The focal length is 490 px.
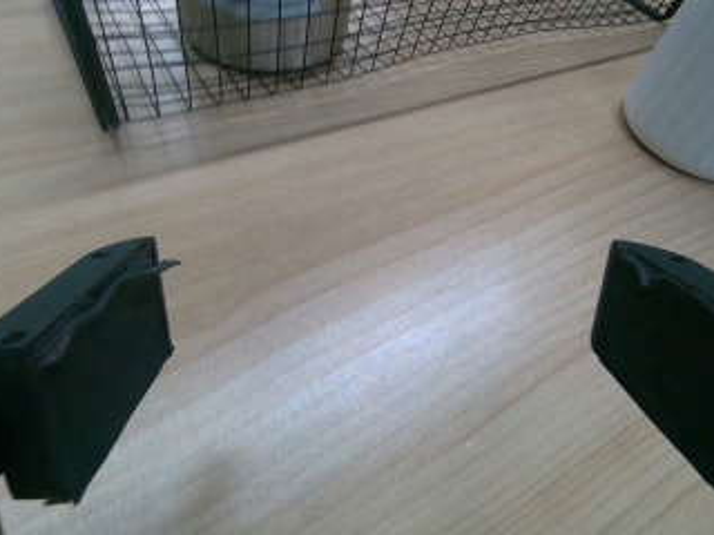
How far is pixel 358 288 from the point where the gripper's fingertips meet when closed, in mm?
64

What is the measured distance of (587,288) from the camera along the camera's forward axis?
0.190m

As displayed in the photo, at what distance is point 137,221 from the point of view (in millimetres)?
178

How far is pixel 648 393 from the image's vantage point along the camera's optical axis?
0.279ft

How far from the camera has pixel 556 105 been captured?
0.850 feet

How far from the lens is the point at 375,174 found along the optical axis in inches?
8.23

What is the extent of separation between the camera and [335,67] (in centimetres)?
25.0

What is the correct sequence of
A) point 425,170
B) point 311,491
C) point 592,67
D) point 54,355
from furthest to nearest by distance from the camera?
point 592,67
point 425,170
point 311,491
point 54,355

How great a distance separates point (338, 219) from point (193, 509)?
0.111 meters

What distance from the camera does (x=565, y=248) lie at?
0.201 meters

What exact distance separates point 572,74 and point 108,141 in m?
0.248

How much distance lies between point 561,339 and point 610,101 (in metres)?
0.165

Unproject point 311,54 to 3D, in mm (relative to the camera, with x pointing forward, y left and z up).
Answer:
(236, 23, 104)

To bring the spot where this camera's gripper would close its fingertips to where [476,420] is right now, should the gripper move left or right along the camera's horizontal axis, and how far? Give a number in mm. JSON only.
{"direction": "right", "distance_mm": 29}

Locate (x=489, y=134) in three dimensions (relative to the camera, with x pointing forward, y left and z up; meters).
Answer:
(0.236, -0.064, 0.065)

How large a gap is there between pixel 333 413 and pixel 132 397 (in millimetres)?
75

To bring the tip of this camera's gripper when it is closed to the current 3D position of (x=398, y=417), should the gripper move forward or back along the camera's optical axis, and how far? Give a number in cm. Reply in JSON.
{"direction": "forward", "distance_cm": 3.9}

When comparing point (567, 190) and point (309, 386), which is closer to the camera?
point (309, 386)

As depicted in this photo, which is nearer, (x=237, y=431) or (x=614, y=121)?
(x=237, y=431)

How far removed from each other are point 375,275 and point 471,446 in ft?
0.220

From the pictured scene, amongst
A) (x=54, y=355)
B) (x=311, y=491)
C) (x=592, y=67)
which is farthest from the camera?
(x=592, y=67)

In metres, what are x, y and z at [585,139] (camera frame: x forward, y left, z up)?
(0.246, -0.116, 0.065)

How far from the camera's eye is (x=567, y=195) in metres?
0.220

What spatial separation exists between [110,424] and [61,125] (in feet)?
0.564

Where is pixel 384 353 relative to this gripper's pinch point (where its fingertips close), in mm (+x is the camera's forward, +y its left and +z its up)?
(50, -1, -27)

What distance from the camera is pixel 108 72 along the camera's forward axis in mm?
222
